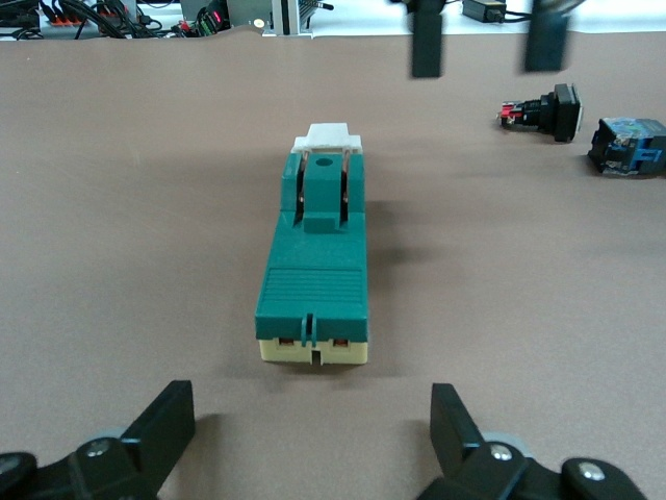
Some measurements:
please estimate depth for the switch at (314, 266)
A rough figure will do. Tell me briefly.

17 cm.

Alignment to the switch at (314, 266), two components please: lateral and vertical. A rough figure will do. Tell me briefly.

Translate 0 cm to the right and 6 cm up.

